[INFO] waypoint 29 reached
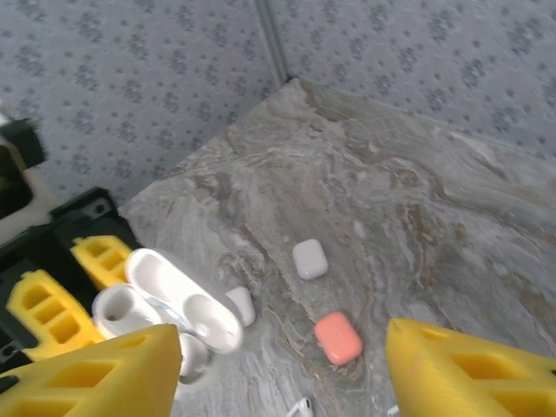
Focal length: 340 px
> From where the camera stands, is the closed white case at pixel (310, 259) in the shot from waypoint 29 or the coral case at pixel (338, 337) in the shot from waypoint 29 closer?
coral case
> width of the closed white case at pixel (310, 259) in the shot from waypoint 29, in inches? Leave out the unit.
1.8
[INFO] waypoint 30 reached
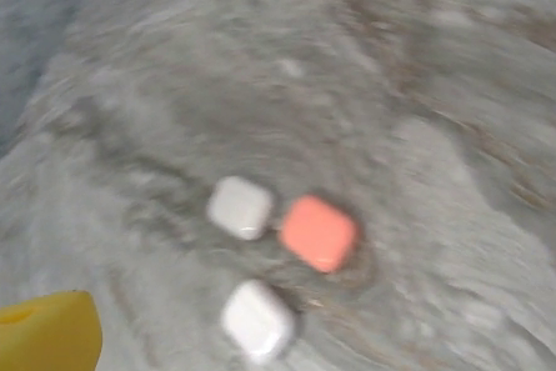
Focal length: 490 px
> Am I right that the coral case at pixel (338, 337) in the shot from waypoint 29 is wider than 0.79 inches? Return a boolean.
True
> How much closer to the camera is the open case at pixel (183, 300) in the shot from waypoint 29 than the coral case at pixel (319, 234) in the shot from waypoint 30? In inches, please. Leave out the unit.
8.3
